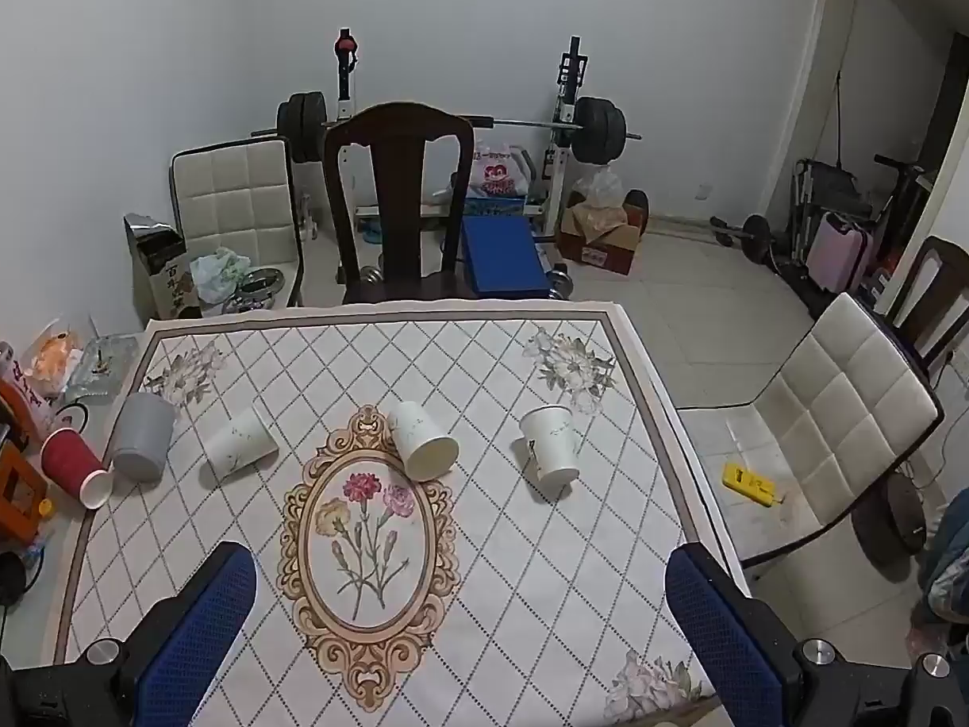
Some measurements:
The white paper cup at 426,452: which way does the red cup at 69,463 have to move to get there, right or left?
right

Taking the white paper cup at 426,452 as reference, does the grey cup at 144,427 lie to the right or left of it in the picture?
left

Check this for me: is the white paper cup at 426,452 wider than 5 centimetres? Yes or no?
yes

